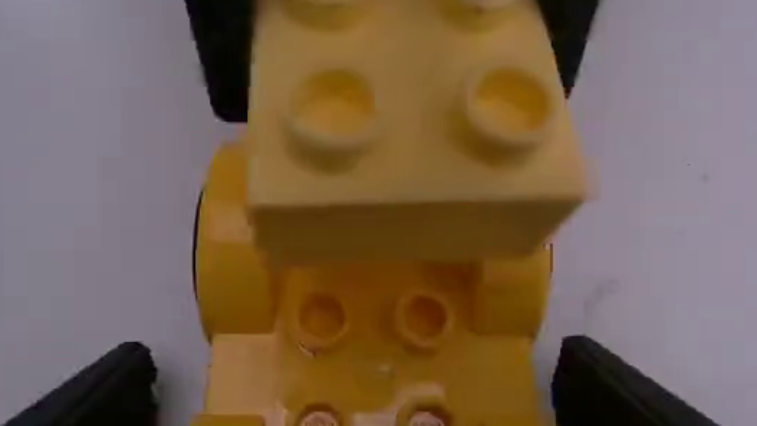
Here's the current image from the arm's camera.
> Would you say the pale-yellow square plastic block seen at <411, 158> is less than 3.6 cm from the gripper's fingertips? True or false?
False
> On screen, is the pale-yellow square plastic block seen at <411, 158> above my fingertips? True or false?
True
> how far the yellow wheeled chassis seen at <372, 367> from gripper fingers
Approximately 13 mm
